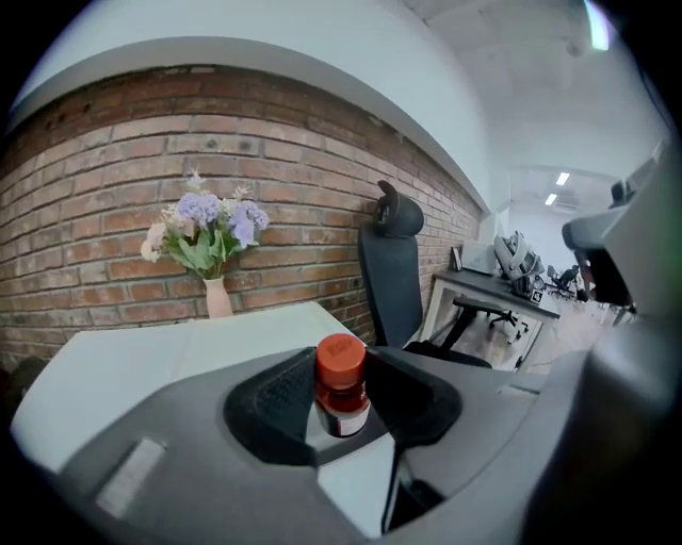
**Find the distance between point (407, 137) and the camera. In centimeters, please.**
Around 61 cm.

**Please report the distance between the lens and the small bottle. In centimeters, please. (Use 'none' if it's out of view.)**
Around 9 cm.

